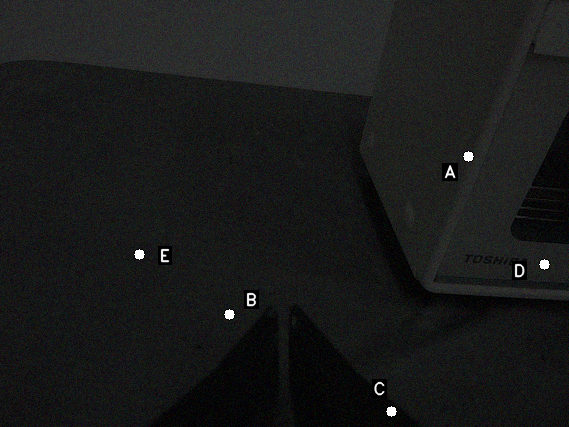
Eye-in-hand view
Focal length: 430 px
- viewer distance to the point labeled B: 277 mm
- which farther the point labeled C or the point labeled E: the point labeled E
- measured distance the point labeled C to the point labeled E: 273 mm
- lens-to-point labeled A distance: 234 mm
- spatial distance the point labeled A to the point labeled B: 169 mm
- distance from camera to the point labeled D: 281 mm
